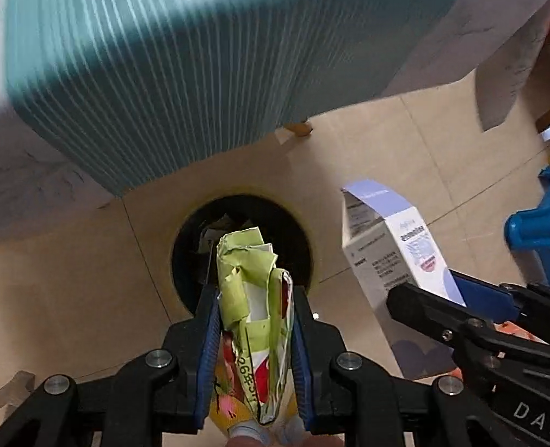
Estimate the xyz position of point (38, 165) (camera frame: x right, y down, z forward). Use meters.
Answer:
(-0.110, -0.026, 0.127)

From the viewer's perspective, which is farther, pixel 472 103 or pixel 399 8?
pixel 472 103

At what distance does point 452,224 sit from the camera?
831 millimetres

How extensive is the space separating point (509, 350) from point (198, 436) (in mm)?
791

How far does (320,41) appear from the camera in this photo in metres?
0.146

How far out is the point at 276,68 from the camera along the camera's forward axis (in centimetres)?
15.4

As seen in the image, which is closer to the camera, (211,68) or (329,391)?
(329,391)

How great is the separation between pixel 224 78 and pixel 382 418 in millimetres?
143

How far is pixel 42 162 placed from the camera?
0.126 metres

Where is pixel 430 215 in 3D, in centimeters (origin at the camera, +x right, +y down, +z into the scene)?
(41.2, -1.8, 82.2)

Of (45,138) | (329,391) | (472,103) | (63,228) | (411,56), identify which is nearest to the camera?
(329,391)

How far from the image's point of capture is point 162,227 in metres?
0.728

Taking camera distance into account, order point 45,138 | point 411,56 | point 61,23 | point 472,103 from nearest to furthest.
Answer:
point 61,23 < point 45,138 < point 411,56 < point 472,103

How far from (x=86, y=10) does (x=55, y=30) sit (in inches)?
0.55

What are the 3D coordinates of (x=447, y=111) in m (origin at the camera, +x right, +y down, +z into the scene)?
(0.526, -0.328, 0.875)

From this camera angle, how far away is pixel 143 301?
27.59 inches

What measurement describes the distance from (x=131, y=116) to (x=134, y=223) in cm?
64.1

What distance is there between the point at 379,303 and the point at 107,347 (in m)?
0.718

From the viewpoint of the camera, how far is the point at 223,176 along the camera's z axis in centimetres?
75.9

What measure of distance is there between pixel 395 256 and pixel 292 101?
4.40 inches

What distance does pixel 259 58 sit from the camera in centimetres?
14.0

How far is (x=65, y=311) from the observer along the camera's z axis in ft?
2.191

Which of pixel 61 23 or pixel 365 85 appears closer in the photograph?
pixel 61 23
